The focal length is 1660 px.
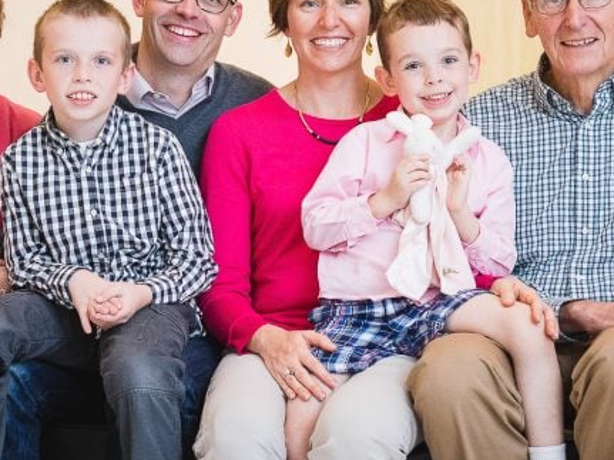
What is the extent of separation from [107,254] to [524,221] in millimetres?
811

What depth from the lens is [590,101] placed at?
327 cm

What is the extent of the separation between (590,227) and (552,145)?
0.59 ft

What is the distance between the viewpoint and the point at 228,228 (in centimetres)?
321

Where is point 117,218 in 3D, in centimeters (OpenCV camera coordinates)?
(-36, -2, 315)

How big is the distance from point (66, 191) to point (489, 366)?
885mm

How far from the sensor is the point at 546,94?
3287 mm

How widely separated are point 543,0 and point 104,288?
1.03 metres

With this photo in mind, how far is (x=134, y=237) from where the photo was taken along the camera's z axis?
3.14 m

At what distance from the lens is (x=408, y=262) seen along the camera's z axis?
2973 mm

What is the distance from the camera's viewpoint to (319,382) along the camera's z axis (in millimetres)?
2951

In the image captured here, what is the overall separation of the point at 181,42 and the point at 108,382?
898 millimetres

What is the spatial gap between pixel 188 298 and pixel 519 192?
2.24ft

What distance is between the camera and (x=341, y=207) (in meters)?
3.03

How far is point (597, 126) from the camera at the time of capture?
3.23 m

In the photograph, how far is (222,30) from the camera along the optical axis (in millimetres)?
3567

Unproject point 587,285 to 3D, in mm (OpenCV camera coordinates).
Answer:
(538, 106, 3170)

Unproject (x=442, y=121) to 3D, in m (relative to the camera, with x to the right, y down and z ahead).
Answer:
(0.25, -0.20, 3.11)
